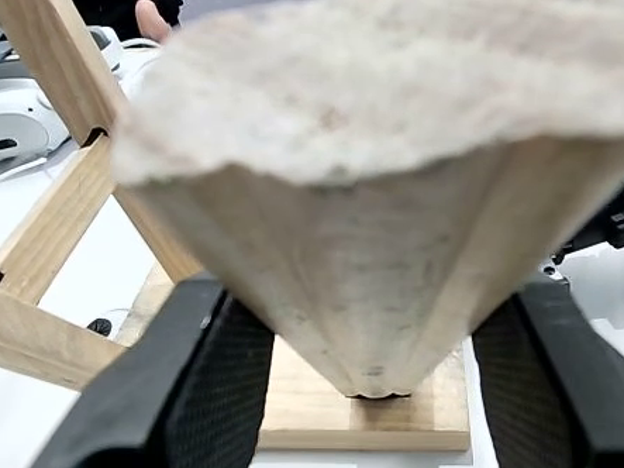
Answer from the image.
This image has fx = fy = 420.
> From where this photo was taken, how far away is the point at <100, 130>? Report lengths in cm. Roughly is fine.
24 cm
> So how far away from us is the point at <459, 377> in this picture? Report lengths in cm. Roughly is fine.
23 cm
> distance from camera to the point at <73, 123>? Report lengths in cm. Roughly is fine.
24 cm
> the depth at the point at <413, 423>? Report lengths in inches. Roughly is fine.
9 in
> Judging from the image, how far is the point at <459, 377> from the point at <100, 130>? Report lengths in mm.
234 mm
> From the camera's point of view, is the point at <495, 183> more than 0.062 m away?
no
